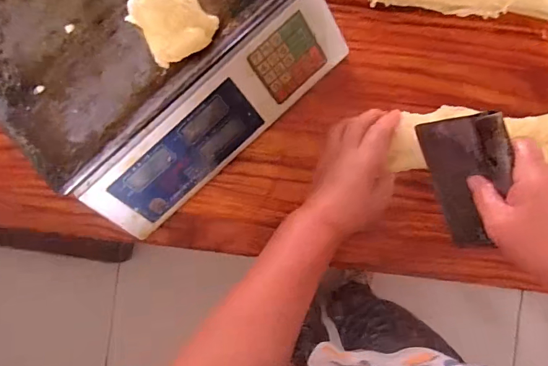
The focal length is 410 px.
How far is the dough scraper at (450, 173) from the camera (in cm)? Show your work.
Opposite edges: (449, 118), (491, 244)
Physical span ≈ 12.5 cm
Span in pixels = √((491 - 449)² + (244 - 118)²) = 133 px
Depth = focal length × physical span / span in pixels = 410 × 12.5 / 133 = 38.5 cm
